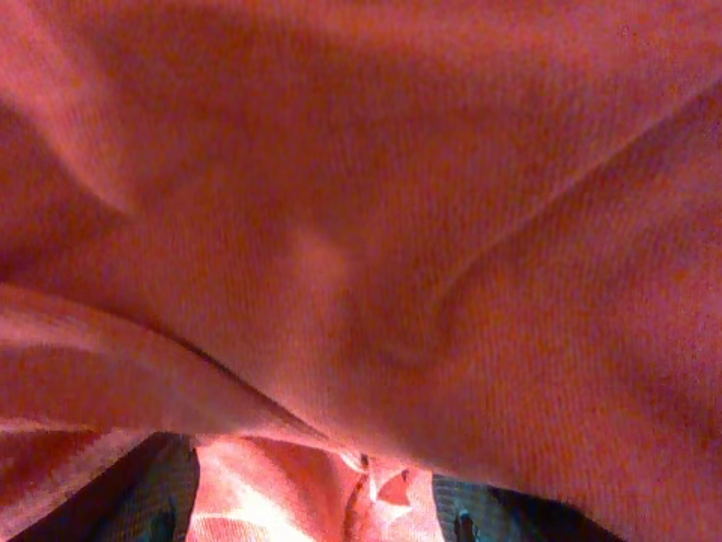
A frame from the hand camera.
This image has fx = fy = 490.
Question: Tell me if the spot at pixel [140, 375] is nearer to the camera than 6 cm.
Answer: no

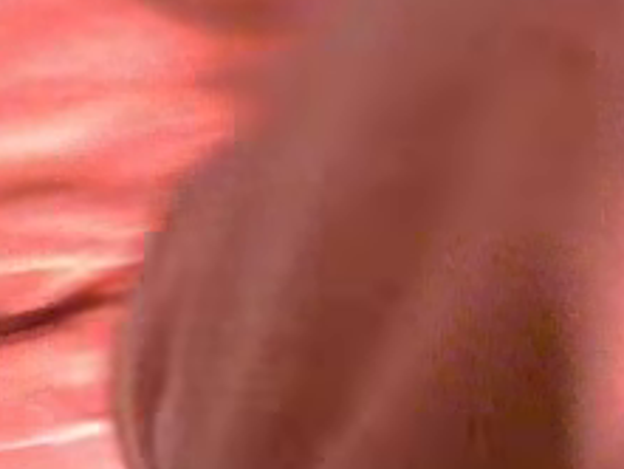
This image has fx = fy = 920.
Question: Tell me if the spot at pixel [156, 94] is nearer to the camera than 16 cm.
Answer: no

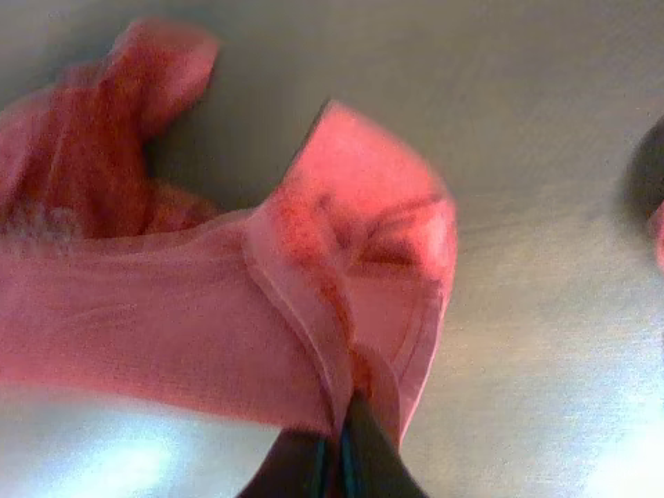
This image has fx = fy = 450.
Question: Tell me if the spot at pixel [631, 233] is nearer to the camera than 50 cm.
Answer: yes

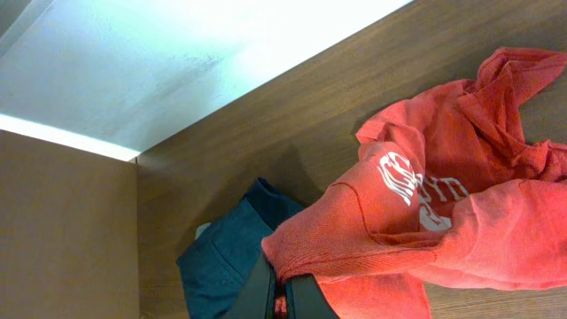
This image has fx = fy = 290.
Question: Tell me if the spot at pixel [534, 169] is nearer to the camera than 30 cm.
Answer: no

